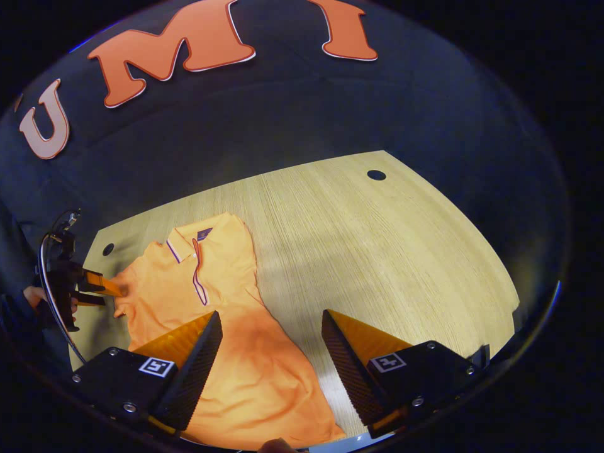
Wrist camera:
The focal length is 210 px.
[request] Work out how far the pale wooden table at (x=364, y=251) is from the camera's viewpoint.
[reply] About 13.5 in
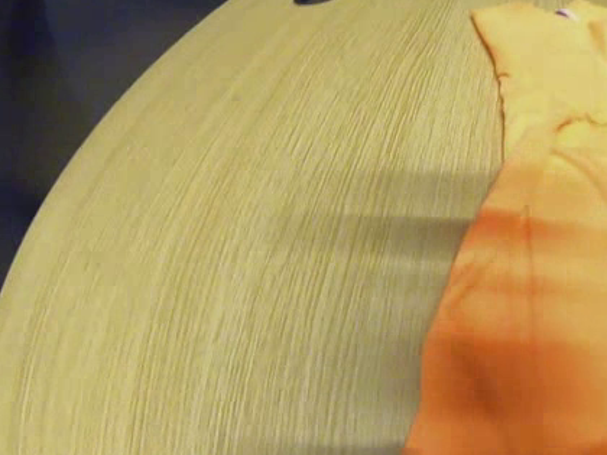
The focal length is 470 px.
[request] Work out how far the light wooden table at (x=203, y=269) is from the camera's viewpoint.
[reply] About 11.0 in
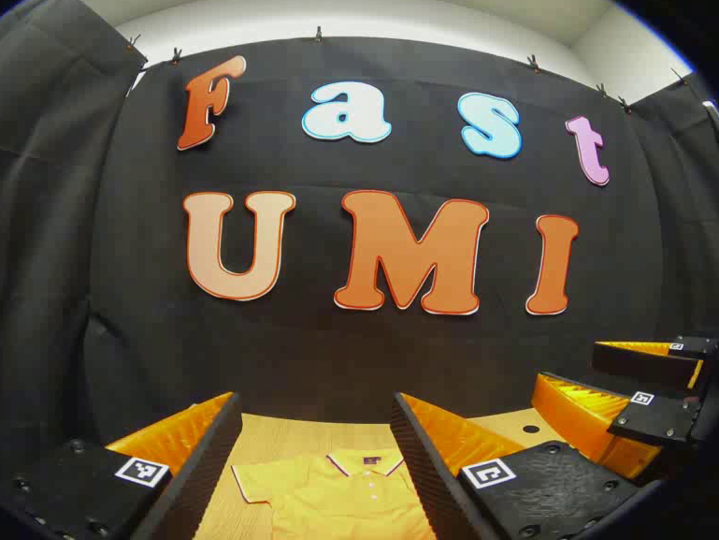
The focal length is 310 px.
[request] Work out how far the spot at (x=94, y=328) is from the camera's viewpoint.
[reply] About 25.4 in
